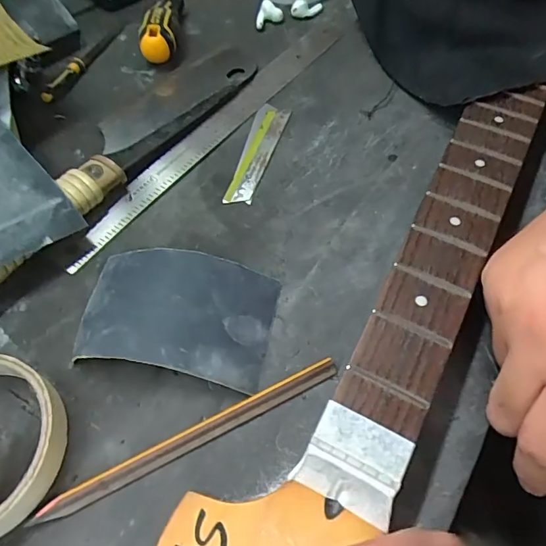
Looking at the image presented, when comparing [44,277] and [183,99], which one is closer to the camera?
[44,277]

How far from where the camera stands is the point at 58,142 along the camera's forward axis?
0.344 m

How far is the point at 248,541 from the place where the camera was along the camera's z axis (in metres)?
0.189

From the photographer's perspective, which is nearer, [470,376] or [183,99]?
[470,376]

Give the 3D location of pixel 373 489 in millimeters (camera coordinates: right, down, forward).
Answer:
(42, 89, 188)

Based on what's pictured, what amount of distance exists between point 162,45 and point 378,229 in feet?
0.779

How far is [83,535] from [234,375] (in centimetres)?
9.6

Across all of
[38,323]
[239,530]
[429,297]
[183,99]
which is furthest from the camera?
[183,99]

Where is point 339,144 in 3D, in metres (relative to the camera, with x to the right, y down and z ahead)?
(0.049, -0.095, 0.339)

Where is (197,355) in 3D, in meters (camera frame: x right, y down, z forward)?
(-0.038, 0.042, 0.232)

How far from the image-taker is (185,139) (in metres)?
0.335

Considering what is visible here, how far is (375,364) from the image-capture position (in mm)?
217

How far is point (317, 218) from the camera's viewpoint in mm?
302

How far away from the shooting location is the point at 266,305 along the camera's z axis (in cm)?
26.3

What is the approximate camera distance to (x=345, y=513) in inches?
7.57

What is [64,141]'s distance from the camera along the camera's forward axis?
1.128 feet

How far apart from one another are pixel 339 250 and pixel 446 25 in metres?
0.224

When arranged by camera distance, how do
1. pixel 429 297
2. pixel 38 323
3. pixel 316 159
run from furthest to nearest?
pixel 316 159
pixel 38 323
pixel 429 297

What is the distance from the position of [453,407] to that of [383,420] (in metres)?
0.055

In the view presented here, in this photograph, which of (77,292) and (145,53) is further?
(145,53)

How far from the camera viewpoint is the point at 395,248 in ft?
0.940

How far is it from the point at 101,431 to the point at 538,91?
36.2 centimetres
